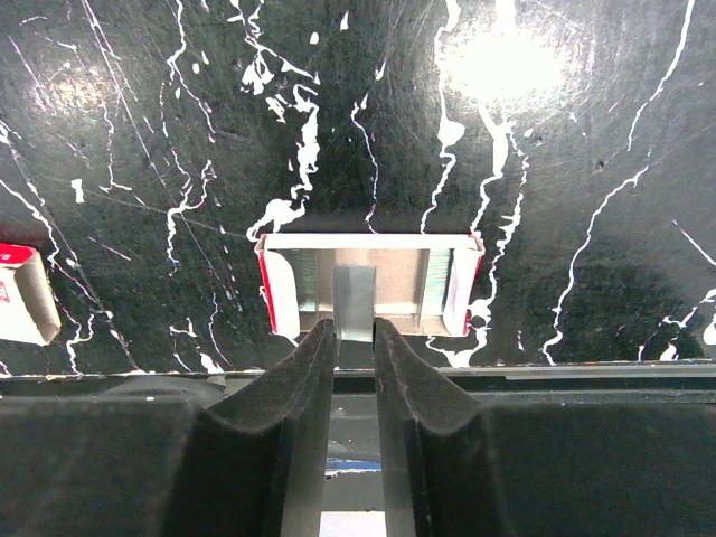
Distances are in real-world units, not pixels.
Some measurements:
Operator: Please determine how far apart point <62, 214> and point <129, 218> are.
Robot: 2.2 centimeters
Operator: So is point <263, 271> further from the camera than 20 centimeters, would you say?
Robot: no
Operator: For this image, determine the depth of point <388, 342>.
Robot: 12.0 centimeters
Operator: how far apart point <616, 271> and point <369, 130>
Robot: 9.9 centimeters
Operator: What's the distance to point <480, 421> from the camera position?
Robot: 3.3 centimeters
Operator: distance camera point <129, 218>
Robot: 14.2 centimeters
